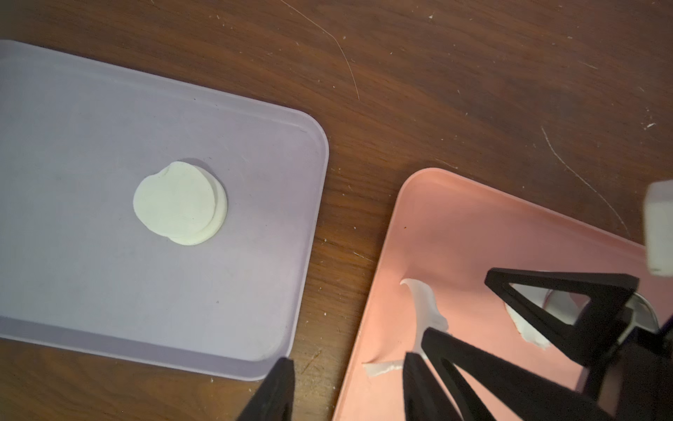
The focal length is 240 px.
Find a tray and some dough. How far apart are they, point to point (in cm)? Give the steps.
Tray: at (103, 290), depth ≈ 20.2 cm
Dough: at (174, 198), depth ≈ 20.4 cm
Gap in the image plane ≈ 9.5 cm
Depth gap = 20.4 - 20.2 = 0.2 cm
Total distance = sqrt(gap in the image plane^2 + depth gap^2) = sqrt(9.5^2 + 0.2^2) = 9.5 cm
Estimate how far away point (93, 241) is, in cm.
20.3
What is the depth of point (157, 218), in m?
0.204
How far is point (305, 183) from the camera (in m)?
0.221
